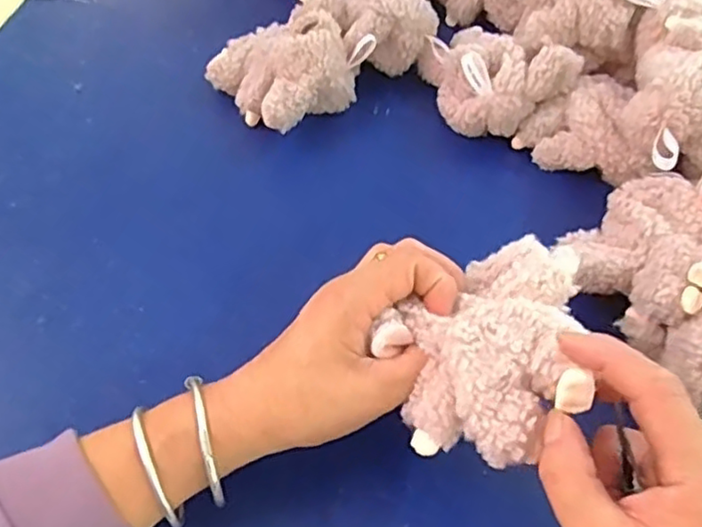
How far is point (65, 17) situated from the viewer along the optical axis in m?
0.638

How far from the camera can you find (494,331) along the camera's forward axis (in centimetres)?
31.4

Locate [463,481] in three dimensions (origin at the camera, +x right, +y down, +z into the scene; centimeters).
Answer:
(6.4, 12.3, 36.9)

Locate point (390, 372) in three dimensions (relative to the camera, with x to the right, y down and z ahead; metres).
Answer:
(0.019, 0.054, 0.322)

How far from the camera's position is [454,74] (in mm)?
522

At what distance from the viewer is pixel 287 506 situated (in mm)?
345

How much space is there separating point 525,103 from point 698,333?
0.732ft

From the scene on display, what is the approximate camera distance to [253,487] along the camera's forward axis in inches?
13.60

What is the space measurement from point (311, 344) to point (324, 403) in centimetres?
2.9

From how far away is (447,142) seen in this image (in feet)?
1.786

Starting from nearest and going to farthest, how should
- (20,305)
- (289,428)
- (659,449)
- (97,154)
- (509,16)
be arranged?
(659,449) < (289,428) < (20,305) < (97,154) < (509,16)

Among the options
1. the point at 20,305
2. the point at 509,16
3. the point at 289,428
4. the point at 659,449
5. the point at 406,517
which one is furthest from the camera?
the point at 509,16

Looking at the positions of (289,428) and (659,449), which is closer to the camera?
(659,449)

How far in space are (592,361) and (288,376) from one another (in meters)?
0.140

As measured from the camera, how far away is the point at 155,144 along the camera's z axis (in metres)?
0.525

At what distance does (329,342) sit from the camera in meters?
0.317

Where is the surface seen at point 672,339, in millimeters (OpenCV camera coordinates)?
(185, 44, 375)

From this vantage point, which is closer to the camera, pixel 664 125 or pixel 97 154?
pixel 664 125

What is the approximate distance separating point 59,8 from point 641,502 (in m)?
0.663

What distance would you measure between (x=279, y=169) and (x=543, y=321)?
276mm

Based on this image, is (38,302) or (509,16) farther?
(509,16)

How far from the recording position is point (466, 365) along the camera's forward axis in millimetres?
304

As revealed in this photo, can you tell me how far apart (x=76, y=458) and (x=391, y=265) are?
18.0cm
